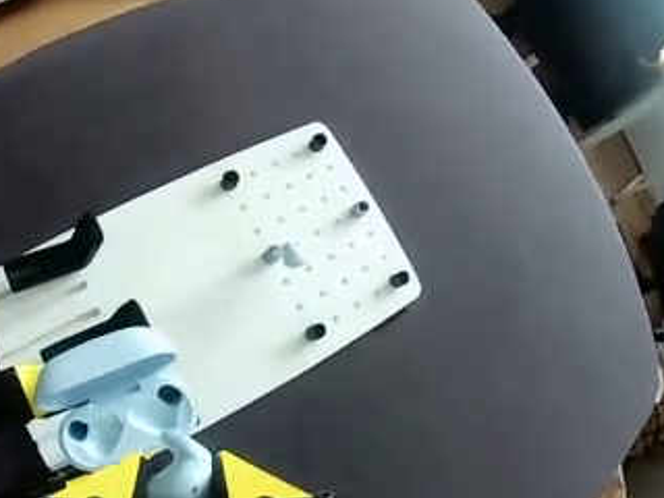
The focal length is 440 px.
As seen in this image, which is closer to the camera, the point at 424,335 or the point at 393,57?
the point at 424,335

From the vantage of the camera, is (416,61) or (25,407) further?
(416,61)

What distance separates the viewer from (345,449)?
0.293 metres

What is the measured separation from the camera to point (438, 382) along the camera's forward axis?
337 mm

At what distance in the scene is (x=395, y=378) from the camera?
322 millimetres

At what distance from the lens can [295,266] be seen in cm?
27.7

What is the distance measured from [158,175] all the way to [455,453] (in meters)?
0.320

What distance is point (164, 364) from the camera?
0.128 m

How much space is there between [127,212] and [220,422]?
0.512 feet

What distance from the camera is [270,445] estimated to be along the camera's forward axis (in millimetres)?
273

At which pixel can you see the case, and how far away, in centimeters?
(111, 411), 12.3 centimeters

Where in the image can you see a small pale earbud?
(175,474)

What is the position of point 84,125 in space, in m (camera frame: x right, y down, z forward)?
(-0.180, -0.100, 0.287)

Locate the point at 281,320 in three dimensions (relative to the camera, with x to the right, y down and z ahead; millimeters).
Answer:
(-34, 48, 294)

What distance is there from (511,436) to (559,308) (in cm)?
14.3

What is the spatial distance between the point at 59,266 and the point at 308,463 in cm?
21.3

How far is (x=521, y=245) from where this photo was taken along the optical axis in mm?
415

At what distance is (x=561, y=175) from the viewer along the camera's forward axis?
0.483 m

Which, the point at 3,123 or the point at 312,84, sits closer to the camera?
the point at 3,123
